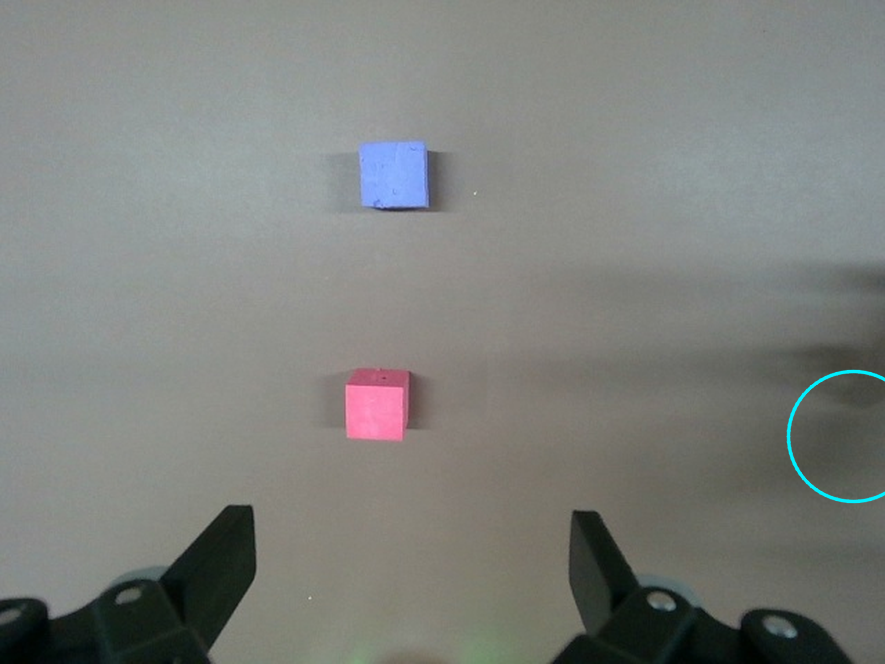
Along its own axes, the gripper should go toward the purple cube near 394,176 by 1.5 inches to the left and 7.2 inches up.
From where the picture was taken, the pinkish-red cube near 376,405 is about 21.7 inches away.
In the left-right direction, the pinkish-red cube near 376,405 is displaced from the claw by 2.5 inches to the left.
